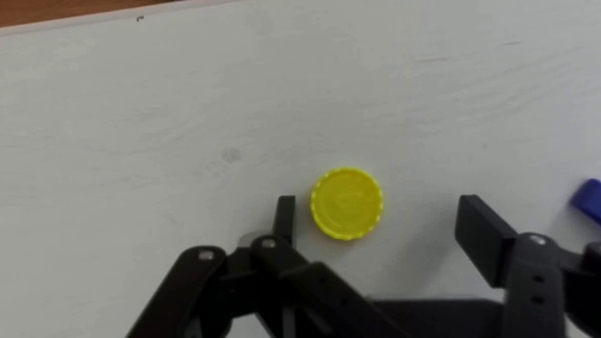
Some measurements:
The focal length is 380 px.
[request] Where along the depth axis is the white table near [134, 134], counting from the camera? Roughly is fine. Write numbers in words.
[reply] one hundred sixty-five millimetres
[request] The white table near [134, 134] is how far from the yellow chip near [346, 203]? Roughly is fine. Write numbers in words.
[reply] ninety-seven millimetres
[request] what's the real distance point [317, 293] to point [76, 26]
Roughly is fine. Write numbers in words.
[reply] one hundred fifty-five millimetres
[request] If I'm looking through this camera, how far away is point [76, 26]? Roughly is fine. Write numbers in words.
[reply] one hundred sixty-four millimetres
